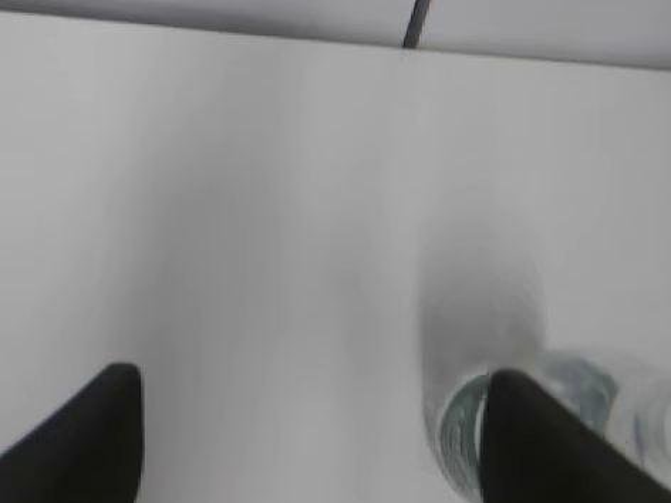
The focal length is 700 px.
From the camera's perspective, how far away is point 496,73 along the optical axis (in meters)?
0.399

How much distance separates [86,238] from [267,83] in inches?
5.14

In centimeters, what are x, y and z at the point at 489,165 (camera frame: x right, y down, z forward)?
(8.3, -4.7, 38.0)

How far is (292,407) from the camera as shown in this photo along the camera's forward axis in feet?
1.084

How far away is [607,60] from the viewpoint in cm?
41.8

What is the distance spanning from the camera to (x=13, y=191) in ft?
1.176

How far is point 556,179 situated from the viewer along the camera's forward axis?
0.379 m

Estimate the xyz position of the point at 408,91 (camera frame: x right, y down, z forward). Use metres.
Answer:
(0.041, -0.090, 0.393)

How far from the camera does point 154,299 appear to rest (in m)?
0.344

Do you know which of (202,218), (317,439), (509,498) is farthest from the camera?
(202,218)

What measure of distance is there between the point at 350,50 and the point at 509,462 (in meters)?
0.327

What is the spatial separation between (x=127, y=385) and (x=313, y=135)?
0.941ft

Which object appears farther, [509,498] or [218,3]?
[218,3]

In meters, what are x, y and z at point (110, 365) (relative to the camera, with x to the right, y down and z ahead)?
(-0.106, 0.054, 0.330)

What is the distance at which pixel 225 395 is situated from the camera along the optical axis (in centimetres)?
33.0

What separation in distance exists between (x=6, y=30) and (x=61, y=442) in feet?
1.216

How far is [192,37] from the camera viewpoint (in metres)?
0.396

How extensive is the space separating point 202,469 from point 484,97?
245 mm

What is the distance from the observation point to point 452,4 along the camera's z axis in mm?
374

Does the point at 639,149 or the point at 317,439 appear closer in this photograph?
the point at 317,439

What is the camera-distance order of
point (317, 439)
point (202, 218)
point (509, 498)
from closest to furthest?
point (509, 498) < point (317, 439) < point (202, 218)

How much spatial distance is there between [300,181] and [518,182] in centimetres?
11.6
